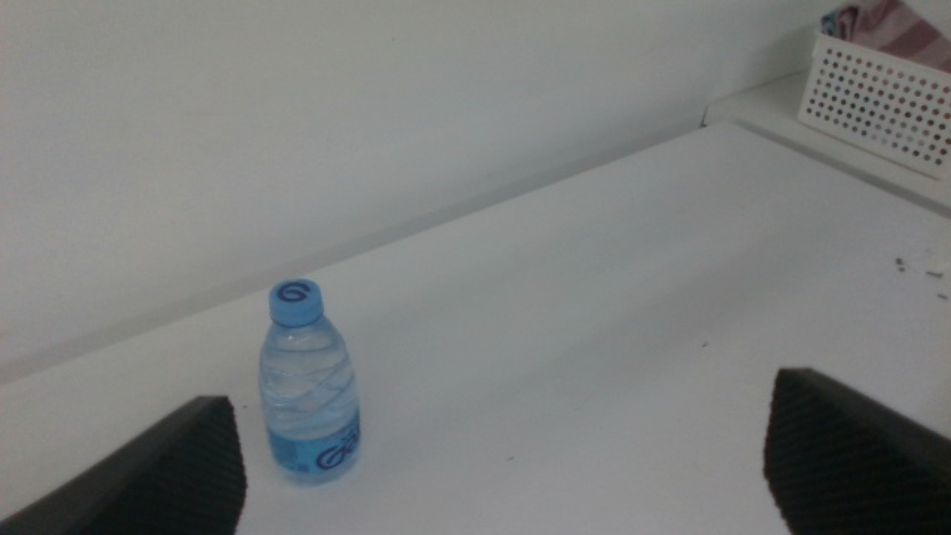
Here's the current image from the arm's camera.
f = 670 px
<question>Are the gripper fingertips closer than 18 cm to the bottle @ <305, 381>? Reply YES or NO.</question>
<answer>NO</answer>
